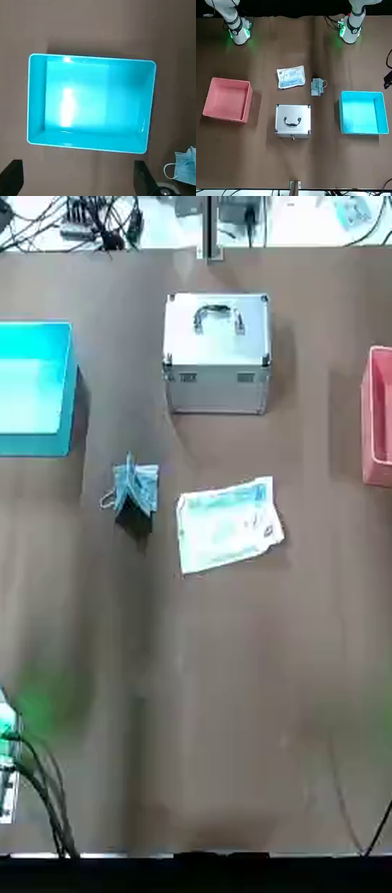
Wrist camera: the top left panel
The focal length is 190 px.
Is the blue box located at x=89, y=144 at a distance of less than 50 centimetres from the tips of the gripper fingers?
yes
